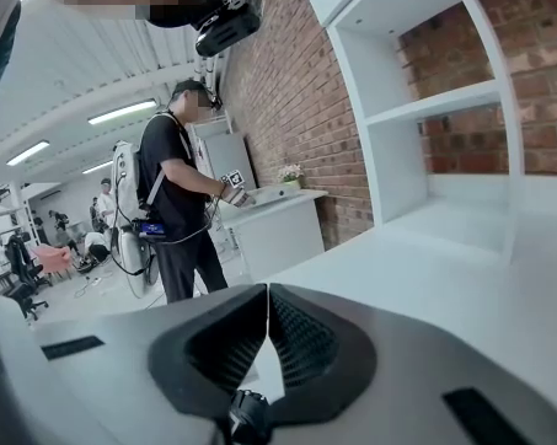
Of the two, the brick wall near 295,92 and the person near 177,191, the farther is the brick wall.
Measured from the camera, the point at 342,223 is 41.2 inches away.
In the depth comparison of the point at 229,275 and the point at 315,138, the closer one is the point at 315,138.
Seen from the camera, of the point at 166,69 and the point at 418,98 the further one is the point at 166,69.
